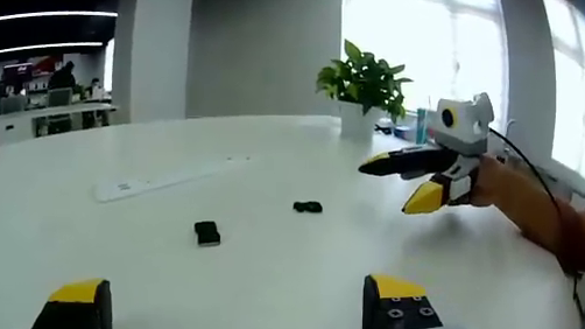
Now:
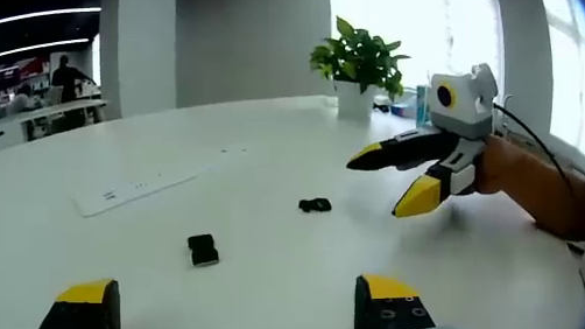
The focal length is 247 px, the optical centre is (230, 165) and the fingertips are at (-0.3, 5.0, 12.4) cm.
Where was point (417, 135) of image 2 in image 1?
[421, 150]
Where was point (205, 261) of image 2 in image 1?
[209, 242]
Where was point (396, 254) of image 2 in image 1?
[398, 257]
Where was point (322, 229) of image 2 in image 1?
[315, 229]
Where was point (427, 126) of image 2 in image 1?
[429, 143]
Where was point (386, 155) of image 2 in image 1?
[392, 164]
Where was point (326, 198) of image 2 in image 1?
[318, 202]
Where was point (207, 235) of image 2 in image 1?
[211, 222]
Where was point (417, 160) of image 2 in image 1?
[420, 171]
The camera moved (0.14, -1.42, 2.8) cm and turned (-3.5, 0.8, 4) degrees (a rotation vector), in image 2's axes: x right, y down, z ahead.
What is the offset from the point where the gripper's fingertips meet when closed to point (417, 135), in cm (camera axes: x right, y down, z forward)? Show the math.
Same point in image 1: (421, 150)
Lens distortion: too large to triangulate
Depth by eye ~ 20.7 cm
Right of the camera ~ 20.0 cm
Down from the camera ~ -3.2 cm
From the fingertips = (right, down, depth) - fingertips = (20.0, -3.2, 20.7) - (-0.3, 5.0, 12.4) = (20.3, -8.2, 8.3) cm
Between the fingers? no
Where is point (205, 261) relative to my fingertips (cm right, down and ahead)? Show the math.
Same point in image 1: (209, 242)
Lens distortion: small
With the camera's turn undone = (209, 242) rotated by (3.5, -0.8, -4) degrees = (211, 227)
Shift in y = 227 - 261 = -34 px
Pixels from centre = 227 - 165 = 62 px
Depth = (focal length * move down - pixels from centre * move ahead) / shift = (247 * (-1.42) - 62 * 2.8) / (-34) = (-350.74 - 173.6) / (-34) = -524.34 / (-34) = 15.4 cm
Right of the camera ~ -1.7 cm
Down from the camera ~ 6.3 cm
From the fingertips = (right, down, depth) - fingertips = (-1.7, 6.3, 15.4) - (-0.3, 5.0, 12.4) = (-1.4, 1.3, 3.0) cm
Between the fingers? no
